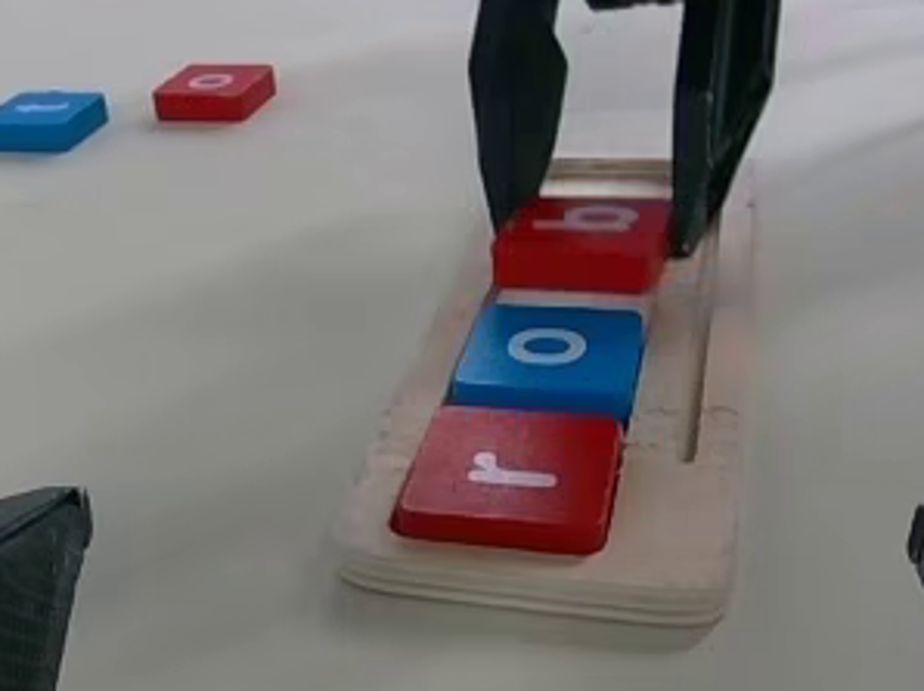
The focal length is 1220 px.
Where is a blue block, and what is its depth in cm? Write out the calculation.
Pixel: (572, 360)
Edge pixels: (468, 349), (637, 368)
Size in pixels = √((637 − 468)² + (368 − 349)²) = 170 px
True size ≈ 2.9 cm
Distance from the camera = focal length × true size / size in pixels = 1220 × 2.9 / 170 = 20.8 cm
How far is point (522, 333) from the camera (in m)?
0.212
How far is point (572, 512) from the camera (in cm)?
17.1
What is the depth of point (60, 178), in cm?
33.2
